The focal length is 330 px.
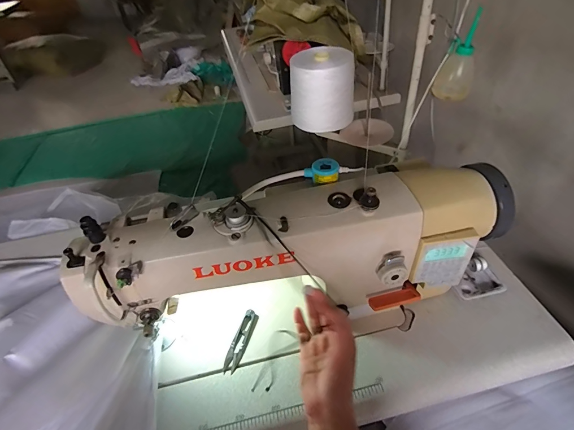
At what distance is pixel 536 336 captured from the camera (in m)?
0.505

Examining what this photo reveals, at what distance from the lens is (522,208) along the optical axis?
83.0 centimetres

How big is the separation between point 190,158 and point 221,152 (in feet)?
0.919

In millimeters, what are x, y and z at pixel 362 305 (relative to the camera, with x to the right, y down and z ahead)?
(122, 146, 533)

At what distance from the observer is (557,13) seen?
65.2 centimetres

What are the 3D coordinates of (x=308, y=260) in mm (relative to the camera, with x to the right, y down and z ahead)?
(28, 59, 430)

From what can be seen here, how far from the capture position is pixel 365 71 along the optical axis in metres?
1.295

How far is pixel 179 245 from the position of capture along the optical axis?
0.405 m

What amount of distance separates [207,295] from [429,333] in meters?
0.386

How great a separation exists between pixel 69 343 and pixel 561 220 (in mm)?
1011

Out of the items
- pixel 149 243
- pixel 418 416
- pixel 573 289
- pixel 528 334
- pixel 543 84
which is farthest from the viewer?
pixel 573 289

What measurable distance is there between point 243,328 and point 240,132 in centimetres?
223.7

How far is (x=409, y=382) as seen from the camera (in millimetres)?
474

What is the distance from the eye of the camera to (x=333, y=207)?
433mm

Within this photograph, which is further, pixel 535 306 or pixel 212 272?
pixel 535 306

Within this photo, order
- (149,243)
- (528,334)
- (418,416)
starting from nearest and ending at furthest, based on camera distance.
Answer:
(149,243) → (528,334) → (418,416)

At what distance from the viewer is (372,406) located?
0.470 metres

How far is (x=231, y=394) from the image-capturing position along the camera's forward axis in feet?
1.585

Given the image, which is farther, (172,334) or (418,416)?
(418,416)

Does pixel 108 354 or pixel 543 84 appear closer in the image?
pixel 108 354

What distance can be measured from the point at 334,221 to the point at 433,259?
0.166 metres

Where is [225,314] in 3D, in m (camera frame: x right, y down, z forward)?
(-0.108, 0.175, 0.579)

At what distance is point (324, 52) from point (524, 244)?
0.730 meters
